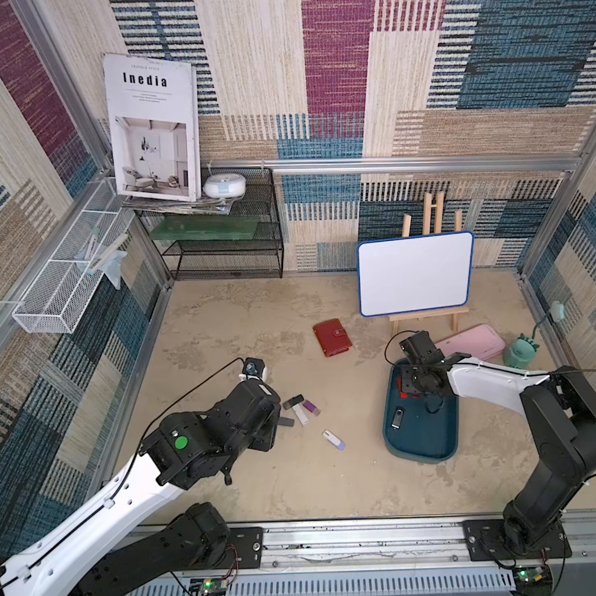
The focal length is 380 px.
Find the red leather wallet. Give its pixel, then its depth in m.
(335, 341), 1.058 m
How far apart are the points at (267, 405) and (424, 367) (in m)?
0.364
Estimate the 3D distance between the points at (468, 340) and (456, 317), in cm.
7.2
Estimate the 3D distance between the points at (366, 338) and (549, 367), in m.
0.500
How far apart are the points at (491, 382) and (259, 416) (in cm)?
36.0
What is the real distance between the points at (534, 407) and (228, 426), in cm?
40.5
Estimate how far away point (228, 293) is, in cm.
118.7
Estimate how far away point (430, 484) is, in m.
0.829
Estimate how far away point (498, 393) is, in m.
0.584
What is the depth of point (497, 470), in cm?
84.4
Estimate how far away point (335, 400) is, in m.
0.949
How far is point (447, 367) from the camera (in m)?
0.687
